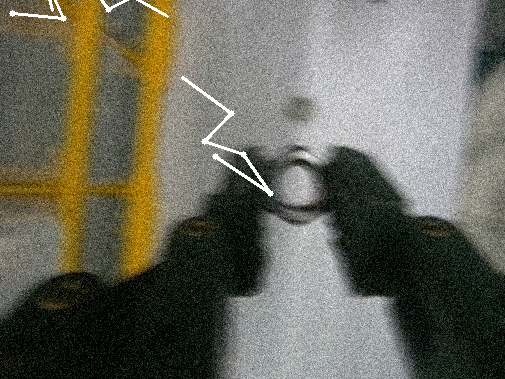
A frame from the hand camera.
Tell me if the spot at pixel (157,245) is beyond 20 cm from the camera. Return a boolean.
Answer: true
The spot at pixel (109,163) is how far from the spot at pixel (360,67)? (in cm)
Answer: It comes to 24.9 cm.
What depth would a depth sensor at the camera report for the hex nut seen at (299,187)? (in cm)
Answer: The depth is 34.1 cm.
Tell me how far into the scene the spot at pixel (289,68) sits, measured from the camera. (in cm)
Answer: Estimated at 34.2 cm.
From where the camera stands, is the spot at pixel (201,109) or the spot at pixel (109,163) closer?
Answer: The spot at pixel (109,163) is nearer the lens.
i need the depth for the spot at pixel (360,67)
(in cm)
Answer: Maybe 32.9 cm.
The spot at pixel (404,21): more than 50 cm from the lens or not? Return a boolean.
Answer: false
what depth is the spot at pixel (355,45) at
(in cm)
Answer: 33.0 cm or so.
